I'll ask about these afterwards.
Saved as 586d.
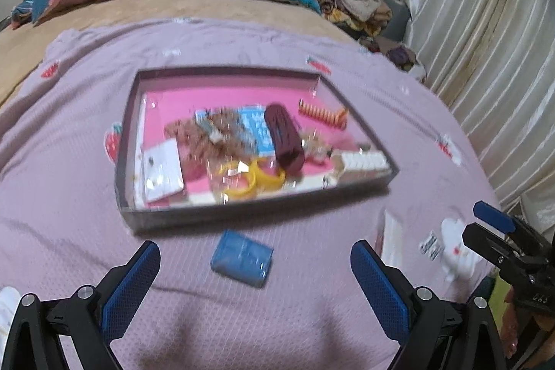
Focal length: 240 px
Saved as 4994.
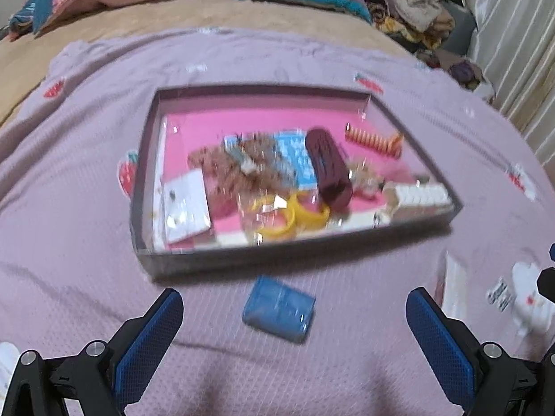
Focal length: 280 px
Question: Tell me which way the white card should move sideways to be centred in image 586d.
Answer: right

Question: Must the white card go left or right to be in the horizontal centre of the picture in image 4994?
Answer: right

